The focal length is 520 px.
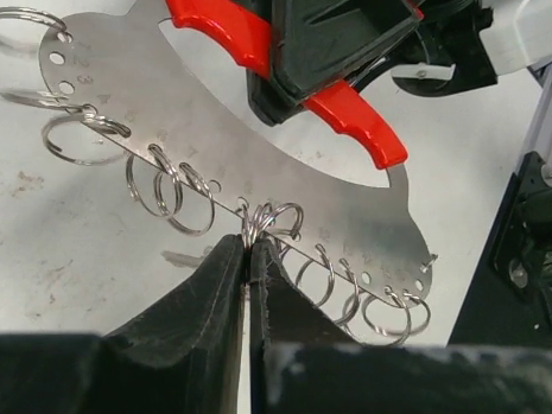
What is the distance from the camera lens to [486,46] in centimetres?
31.8

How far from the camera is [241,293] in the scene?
99 millimetres

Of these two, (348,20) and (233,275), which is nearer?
(233,275)

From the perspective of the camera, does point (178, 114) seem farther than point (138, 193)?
No

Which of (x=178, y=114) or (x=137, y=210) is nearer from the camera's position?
(x=178, y=114)

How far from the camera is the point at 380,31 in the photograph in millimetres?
217

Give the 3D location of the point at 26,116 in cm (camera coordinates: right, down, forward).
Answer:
(-16.1, -5.8, 32.6)

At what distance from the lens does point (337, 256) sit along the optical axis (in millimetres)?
163

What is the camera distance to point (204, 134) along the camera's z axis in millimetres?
157

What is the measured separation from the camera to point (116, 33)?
146mm

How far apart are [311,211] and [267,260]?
0.159 ft

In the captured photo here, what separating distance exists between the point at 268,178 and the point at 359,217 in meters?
0.035

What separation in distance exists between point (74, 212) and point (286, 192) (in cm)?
21.1

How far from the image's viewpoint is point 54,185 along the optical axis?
325 millimetres

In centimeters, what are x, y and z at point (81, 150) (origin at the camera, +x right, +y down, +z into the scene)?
(-13.1, -3.8, 34.1)

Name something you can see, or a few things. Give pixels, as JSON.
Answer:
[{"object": "keyring", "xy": [159, 125]}]

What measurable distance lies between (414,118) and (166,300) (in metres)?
0.492

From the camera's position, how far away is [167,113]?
151 millimetres
